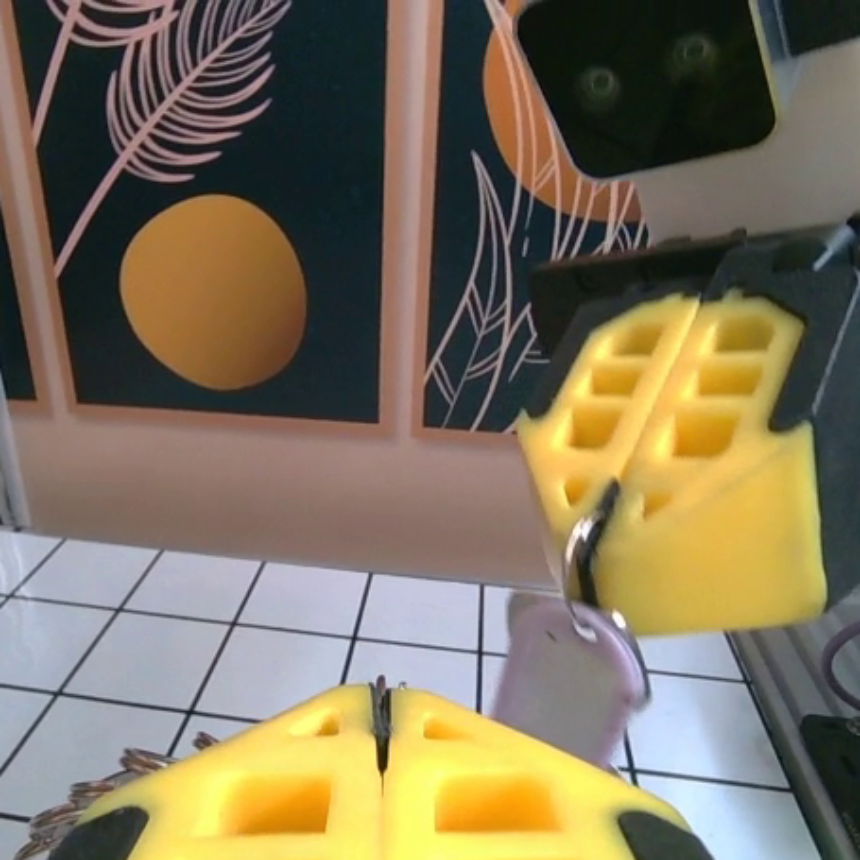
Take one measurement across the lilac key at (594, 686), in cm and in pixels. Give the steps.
Actual span ≈ 2.2 cm
Endpoints: (508, 654), (646, 706)
Span in the image = sqrt((646 - 508)^2 + (706 - 654)^2) = 147 px
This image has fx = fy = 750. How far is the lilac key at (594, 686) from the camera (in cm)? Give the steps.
Distance from the camera = focal length * actual span / span in the image = 750 * 2.2 / 147 = 11.2 cm
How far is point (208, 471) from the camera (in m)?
0.763
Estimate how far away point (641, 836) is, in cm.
6.0
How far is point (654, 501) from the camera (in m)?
0.116
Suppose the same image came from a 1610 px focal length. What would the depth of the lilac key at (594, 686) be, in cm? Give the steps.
Distance from the camera = focal length * actual span / span in the image = 1610 * 2.2 / 147 = 24.1 cm
